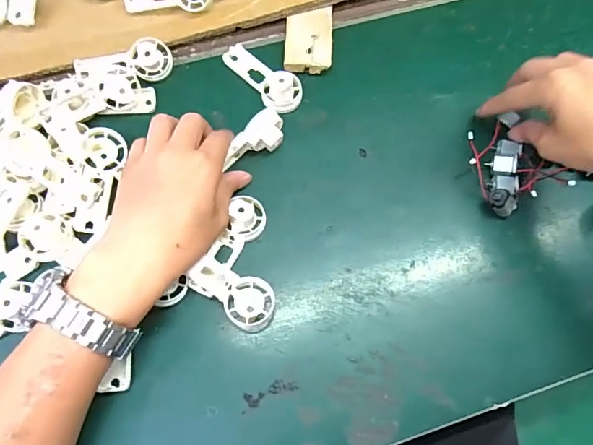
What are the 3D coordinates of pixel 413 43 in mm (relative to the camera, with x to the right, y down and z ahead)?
(127, -194, 480)

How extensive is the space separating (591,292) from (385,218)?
0.627 feet

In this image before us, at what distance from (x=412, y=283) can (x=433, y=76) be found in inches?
8.79

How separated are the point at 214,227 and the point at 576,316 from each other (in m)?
0.319

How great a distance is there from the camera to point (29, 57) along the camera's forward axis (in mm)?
453

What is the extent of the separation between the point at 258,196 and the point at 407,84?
19.8 centimetres

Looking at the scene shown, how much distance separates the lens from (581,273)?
0.397 metres

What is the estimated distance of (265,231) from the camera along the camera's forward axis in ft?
1.302

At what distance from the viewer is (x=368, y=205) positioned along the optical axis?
1.350 ft

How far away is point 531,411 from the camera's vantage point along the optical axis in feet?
3.288

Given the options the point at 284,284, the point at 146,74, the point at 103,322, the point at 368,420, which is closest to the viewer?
the point at 103,322

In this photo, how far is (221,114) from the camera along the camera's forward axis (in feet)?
1.450

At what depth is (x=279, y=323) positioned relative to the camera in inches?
14.52

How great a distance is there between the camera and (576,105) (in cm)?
32.4

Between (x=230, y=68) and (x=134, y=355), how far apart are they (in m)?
0.290

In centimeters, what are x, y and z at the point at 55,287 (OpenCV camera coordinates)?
(-16.0, 4.3, 29.2)

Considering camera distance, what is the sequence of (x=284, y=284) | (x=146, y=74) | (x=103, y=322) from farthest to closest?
(x=146, y=74) > (x=284, y=284) > (x=103, y=322)

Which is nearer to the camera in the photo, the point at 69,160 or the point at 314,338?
the point at 314,338

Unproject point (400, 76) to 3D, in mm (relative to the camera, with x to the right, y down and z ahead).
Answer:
(109, -153, 462)

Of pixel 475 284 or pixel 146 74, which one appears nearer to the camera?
pixel 475 284

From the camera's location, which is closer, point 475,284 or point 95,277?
point 95,277

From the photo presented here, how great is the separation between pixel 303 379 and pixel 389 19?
1.281ft

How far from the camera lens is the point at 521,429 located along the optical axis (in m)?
0.994
